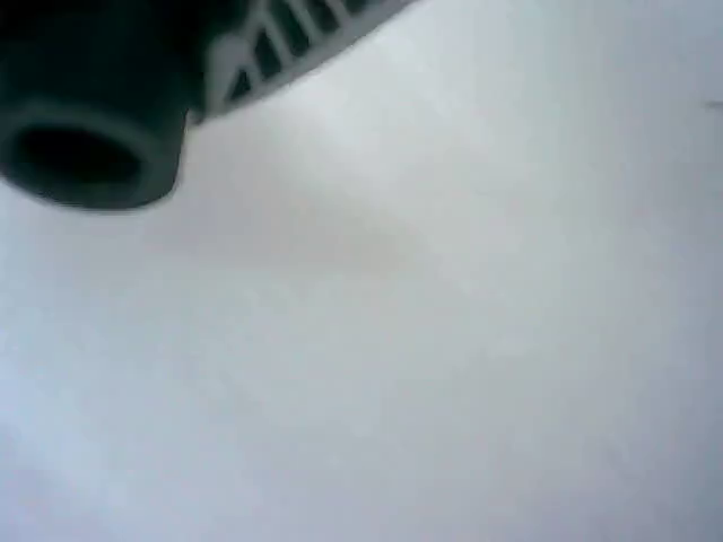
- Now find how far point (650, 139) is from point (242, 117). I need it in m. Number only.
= 0.107
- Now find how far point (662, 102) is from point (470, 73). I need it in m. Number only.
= 0.049
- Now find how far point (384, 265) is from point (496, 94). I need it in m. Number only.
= 0.058
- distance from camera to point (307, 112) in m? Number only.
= 0.135
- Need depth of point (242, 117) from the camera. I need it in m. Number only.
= 0.136
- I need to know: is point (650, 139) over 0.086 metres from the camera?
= yes
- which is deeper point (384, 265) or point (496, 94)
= point (384, 265)
